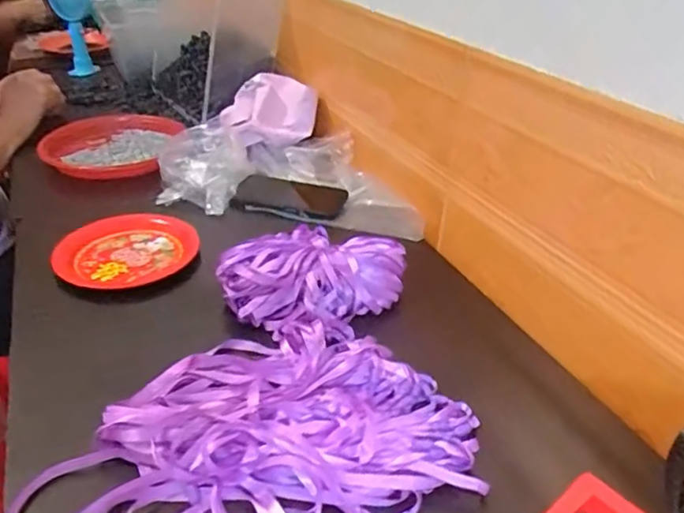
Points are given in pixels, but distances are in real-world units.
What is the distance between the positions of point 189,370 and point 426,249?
351 mm

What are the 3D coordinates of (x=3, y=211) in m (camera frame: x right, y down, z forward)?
(-0.606, -0.080, 1.040)

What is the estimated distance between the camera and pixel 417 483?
1.457ft

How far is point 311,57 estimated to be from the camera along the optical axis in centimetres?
111.6

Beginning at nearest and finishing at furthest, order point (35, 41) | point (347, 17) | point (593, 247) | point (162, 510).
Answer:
point (162, 510)
point (593, 247)
point (347, 17)
point (35, 41)

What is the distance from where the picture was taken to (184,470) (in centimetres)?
44.1

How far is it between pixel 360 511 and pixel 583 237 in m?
0.335

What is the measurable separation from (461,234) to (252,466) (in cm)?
41.1

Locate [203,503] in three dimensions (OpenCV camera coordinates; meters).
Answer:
(-0.105, 0.186, 0.437)

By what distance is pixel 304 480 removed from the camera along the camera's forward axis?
459 mm

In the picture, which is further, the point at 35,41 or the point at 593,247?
the point at 35,41

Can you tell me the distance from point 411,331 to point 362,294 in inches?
7.13

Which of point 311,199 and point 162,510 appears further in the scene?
point 311,199

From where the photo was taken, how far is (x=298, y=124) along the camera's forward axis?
1040mm

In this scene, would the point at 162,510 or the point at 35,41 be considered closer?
the point at 162,510

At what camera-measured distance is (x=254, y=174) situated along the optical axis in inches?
36.00

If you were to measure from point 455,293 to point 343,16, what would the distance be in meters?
0.573

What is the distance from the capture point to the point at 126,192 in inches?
41.98

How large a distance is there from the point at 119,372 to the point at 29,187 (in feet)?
1.442

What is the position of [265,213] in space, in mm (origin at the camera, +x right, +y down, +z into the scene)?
(-114, -64, 865)

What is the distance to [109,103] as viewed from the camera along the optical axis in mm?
1296

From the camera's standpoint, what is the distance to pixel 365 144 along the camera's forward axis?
3.177ft

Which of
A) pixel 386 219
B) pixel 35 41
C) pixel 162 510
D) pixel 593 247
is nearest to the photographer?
pixel 162 510
